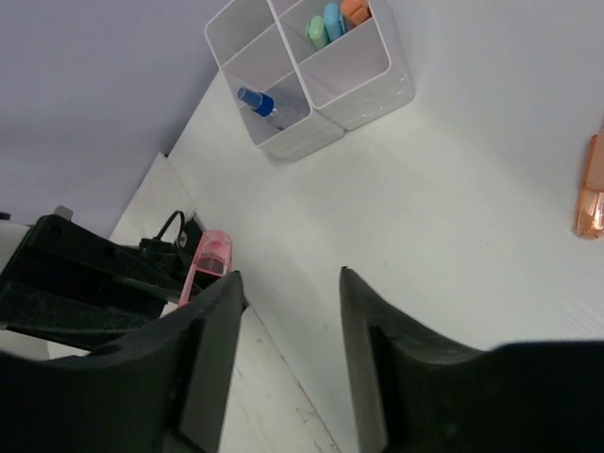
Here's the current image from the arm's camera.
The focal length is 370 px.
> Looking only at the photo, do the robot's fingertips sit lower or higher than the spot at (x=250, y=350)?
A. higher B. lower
A. higher
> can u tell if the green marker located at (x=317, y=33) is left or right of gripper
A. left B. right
B. right
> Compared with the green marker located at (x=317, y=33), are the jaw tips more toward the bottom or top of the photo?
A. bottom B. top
A. bottom
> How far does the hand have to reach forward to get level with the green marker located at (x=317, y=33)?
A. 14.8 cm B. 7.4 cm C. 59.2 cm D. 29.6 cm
D. 29.6 cm
